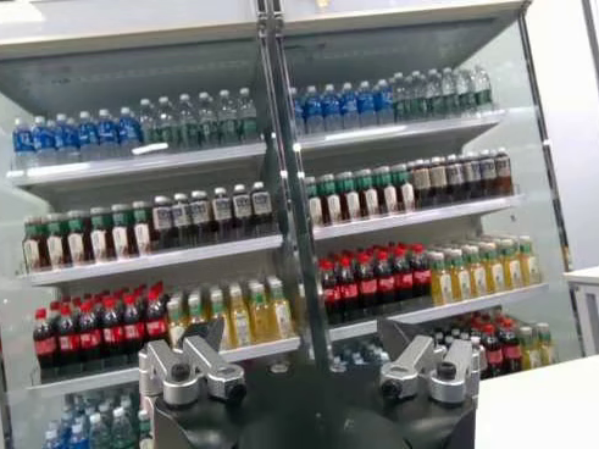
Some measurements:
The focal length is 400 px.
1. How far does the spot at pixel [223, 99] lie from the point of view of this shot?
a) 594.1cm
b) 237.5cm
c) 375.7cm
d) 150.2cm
d
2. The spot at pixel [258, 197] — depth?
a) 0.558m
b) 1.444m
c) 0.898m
b
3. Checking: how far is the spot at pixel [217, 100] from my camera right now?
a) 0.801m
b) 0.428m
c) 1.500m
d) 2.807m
c
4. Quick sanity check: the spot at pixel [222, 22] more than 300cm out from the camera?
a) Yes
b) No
b
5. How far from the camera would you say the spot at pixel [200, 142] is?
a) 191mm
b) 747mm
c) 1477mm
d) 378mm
c
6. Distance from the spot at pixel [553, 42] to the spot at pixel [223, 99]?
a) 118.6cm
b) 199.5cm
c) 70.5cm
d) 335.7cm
b
